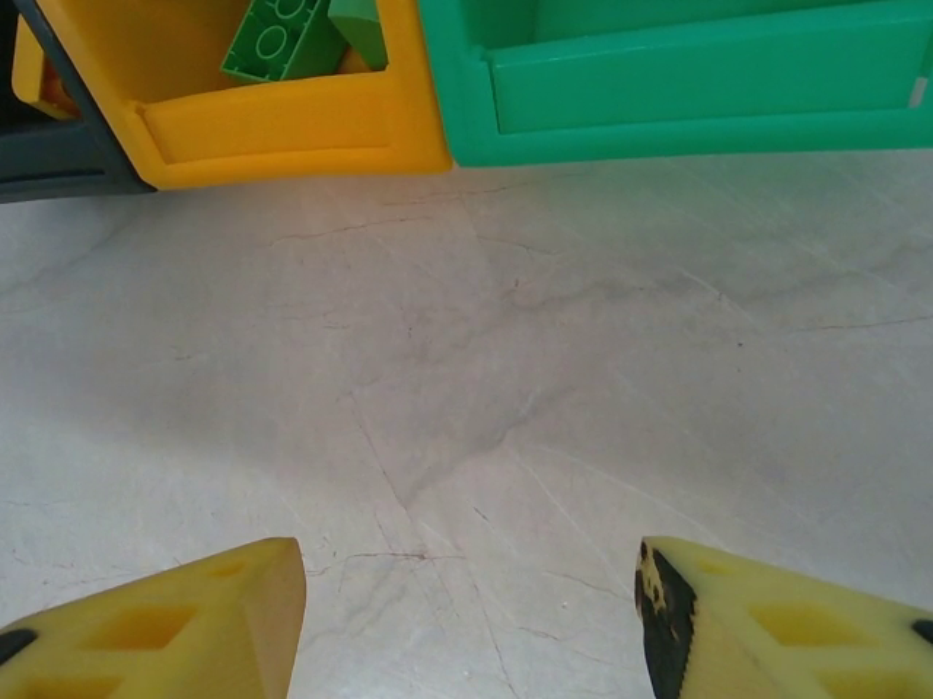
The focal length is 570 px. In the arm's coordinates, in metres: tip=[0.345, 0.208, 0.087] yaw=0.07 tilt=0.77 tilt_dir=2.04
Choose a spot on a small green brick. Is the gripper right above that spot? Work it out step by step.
Small green brick: pixel (286, 40)
Spot straight below the gripper: (562, 534)
Error right in the picture ≈ -0.081 m
Error up in the picture ≈ 0.166 m
Picture right, in the arm's axes = (cos(yaw), sin(yaw)) = (cos(0.07), sin(0.07)) = (0.998, 0.070)
Picture up, in the arm's axes = (-sin(yaw), cos(yaw)) = (-0.070, 0.998)
Move = error right * picture right + error up * picture up = -0.081 * (0.998, 0.070) + 0.166 * (-0.070, 0.998) = (-0.092, 0.160) m
Target = tip + move = (0.345, 0.208) + (-0.092, 0.160) = (0.253, 0.368) m
Distance to move = sqrt((-0.092)^2 + 0.160^2) = 0.185 m
Lined up (within 0.02 m)? 0.185 >= 0.02, so no
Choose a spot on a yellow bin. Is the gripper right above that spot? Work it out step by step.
Yellow bin: pixel (193, 127)
Spot straight below the gripper: (562, 534)
Error right in the picture ≈ -0.108 m
Error up in the picture ≈ 0.132 m
Picture right, in the arm's axes = (cos(yaw), sin(yaw)) = (cos(0.07), sin(0.07)) = (0.998, 0.070)
Picture up, in the arm's axes = (-sin(yaw), cos(yaw)) = (-0.070, 0.998)
Move = error right * picture right + error up * picture up = -0.108 * (0.998, 0.070) + 0.132 * (-0.070, 0.998) = (-0.117, 0.124) m
Target = tip + move = (0.345, 0.208) + (-0.117, 0.124) = (0.228, 0.332) m
Distance to move = sqrt((-0.117)^2 + 0.124^2) = 0.170 m
Lined up (within 0.02 m)? 0.170 >= 0.02, so no
